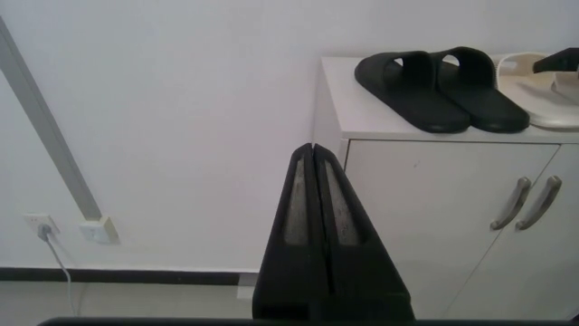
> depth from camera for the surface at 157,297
The camera is 741 mm from the surface at 157,297.
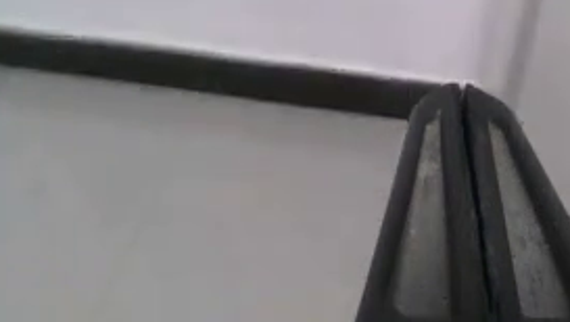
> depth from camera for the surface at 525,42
The camera is 437 mm from the surface at 525,42.
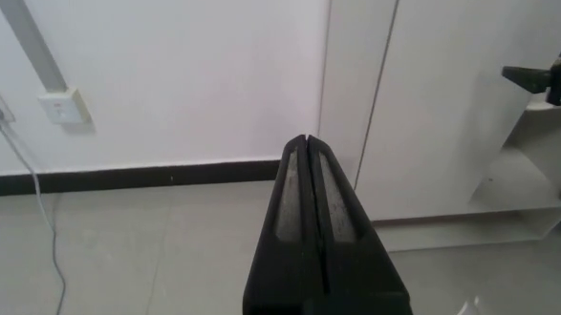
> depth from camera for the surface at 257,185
The camera is 677 mm from the surface at 257,185.
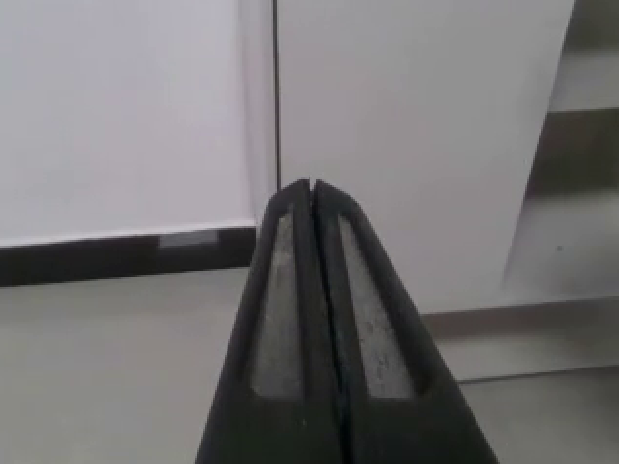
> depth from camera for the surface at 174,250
The camera is 729 mm from the surface at 174,250.
